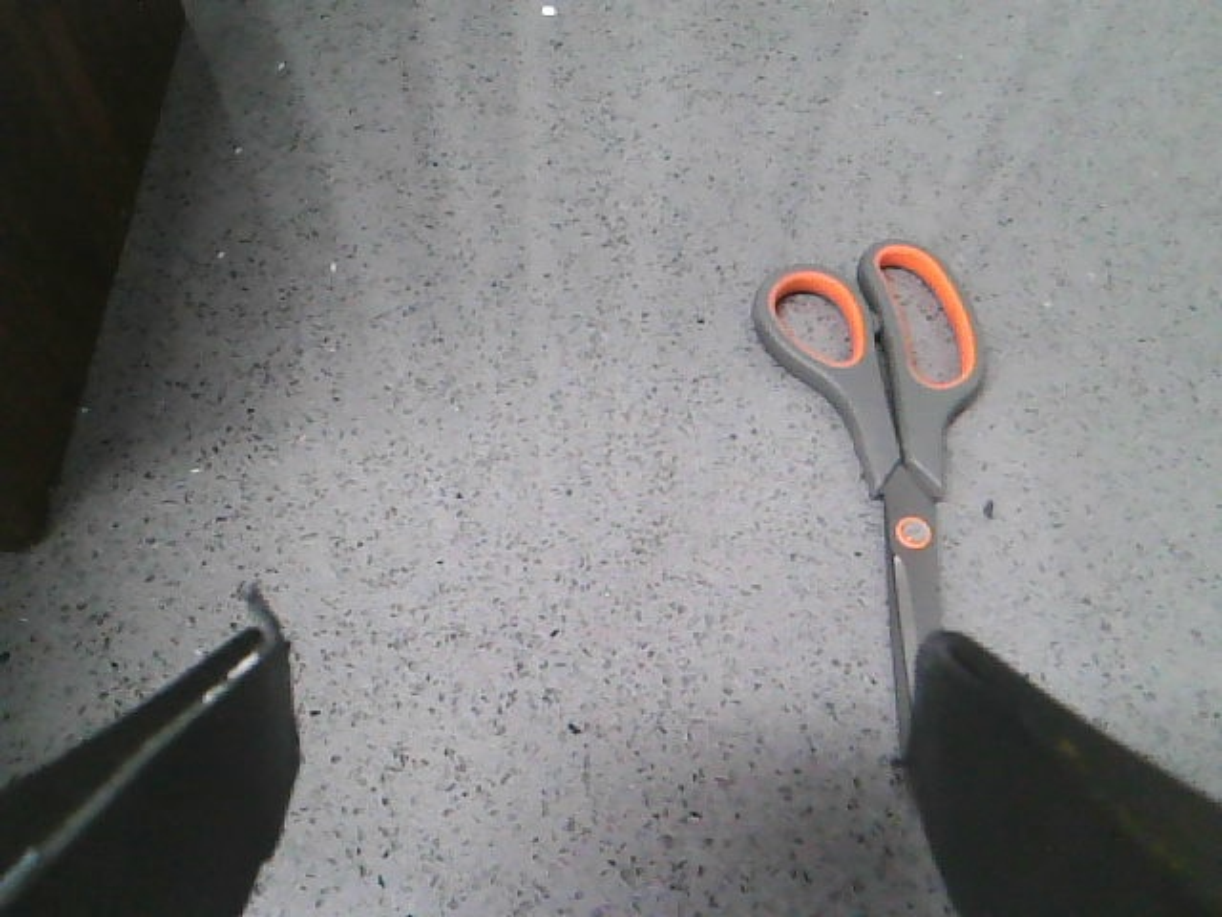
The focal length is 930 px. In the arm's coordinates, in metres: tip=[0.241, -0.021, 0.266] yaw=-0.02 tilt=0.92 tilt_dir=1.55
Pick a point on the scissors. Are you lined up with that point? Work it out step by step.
Scissors: pixel (898, 411)
Going straight down, the gripper lands at: (629, 871)
Gap right in the image ≈ 0.094 m
Gap up in the image ≈ 0.137 m
Image right, in the arm's axes = (cos(yaw), sin(yaw)) = (cos(-0.02), sin(-0.02)) = (1.000, -0.020)
Image up, in the arm's axes = (-sin(yaw), cos(yaw)) = (0.020, 1.000)
Move = gap right · image right + gap up · image up = 0.094 · (1.000, -0.020) + 0.137 · (0.020, 1.000) = (0.097, 0.135) m
Target = tip + move = (0.241, -0.021) + (0.097, 0.135) = (0.338, 0.114) m
Length of the move = √(0.097² + 0.135²) = 0.166 m
Lined up (within 0.02 m)? 0.166 ≥ 0.02, so no
